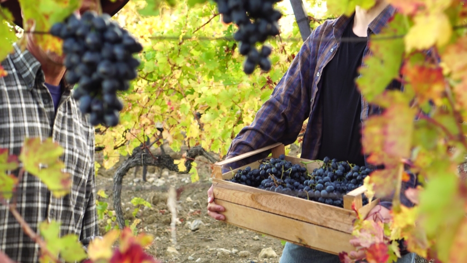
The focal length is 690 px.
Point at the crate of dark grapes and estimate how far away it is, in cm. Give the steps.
Location: (294, 199)
Opposite edges: (214, 184), (368, 210)
Span in the image = √((368 − 214)² + (210 − 184)²) = 156 px
Real span ≈ 40.5 cm
Distance from the camera = focal length × real span ÷ span in the image = 690 × 40.5 ÷ 156 = 179.1 cm
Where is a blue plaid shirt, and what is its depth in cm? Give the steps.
Location: (305, 97)
Opposite edges: (224, 171), (388, 5)
Span in the image = √((388 − 224)² + (171 − 5)²) = 233 px
Real span ≈ 69.3 cm
Distance from the camera = focal length × real span ÷ span in the image = 690 × 69.3 ÷ 233 = 205.2 cm
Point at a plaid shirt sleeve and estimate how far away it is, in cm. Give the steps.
Location: (280, 109)
Opposite edges: (225, 171), (320, 26)
Span in the image = √((320 − 225)² + (171 − 26)²) = 173 px
Real span ≈ 51.7 cm
Distance from the camera = focal length × real span ÷ span in the image = 690 × 51.7 ÷ 173 = 206.2 cm
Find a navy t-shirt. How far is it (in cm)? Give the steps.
Location: (342, 103)
Opposite edges: (339, 160), (350, 21)
Span in the image = √((350 − 339)² + (160 − 21)²) = 139 px
Real span ≈ 39.8 cm
Distance from the camera = focal length × real span ÷ span in the image = 690 × 39.8 ÷ 139 = 197.6 cm
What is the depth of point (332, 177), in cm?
185.1
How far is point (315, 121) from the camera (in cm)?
201.8
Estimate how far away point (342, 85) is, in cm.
197.2
